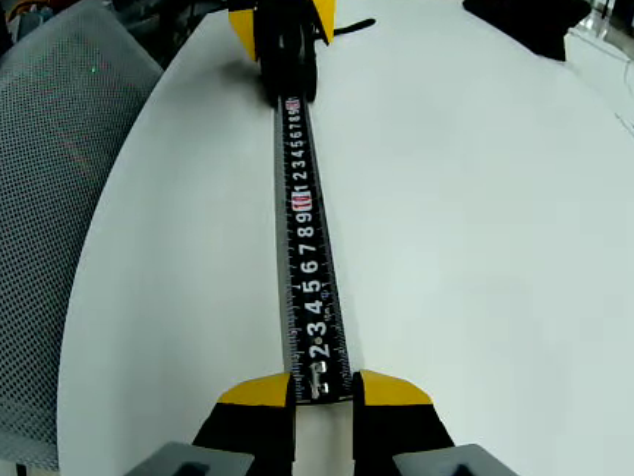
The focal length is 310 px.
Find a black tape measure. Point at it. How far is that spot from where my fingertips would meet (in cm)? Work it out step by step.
Where the fingertips would meet: at (333, 362), depth ~ 12.5 cm
Black tape measure: at (314, 331), depth ~ 12.6 cm
Forward = object depth - fingertip depth = 12.6 - 12.5 = 0.1 cm
Right of the fingertips ~ -0.8 cm
Down from the fingertips ~ -1.5 cm
Straight-line distance = sqrt(forward**2 + right**2 + down**2) = sqrt(0.1**2 + (-0.8)**2 + (-1.5)**2) = 1.7 cm
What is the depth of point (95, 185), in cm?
23.3
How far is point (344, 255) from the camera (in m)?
0.163
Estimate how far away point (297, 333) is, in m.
0.126
